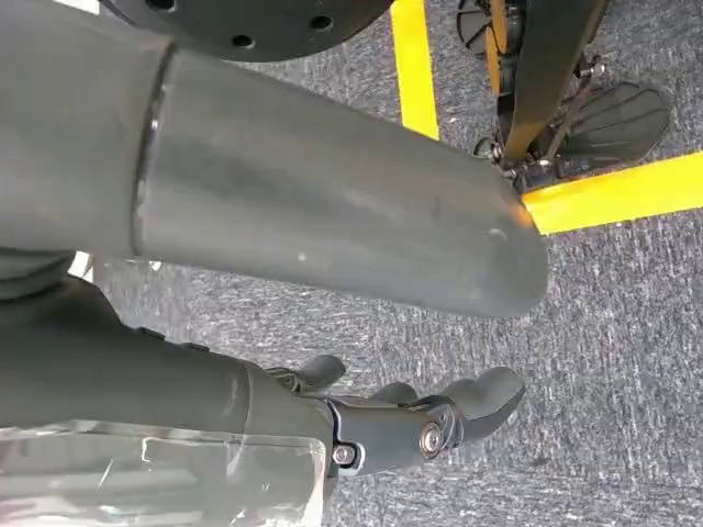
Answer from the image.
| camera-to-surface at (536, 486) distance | 54.3 cm |
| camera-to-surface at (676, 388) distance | 45.7 cm |
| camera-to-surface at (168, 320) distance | 106.2 cm |
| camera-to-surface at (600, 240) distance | 51.0 cm |
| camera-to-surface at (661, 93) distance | 46.9 cm |
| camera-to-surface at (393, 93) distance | 70.8 cm |
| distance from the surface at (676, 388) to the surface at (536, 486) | 19.9 cm |
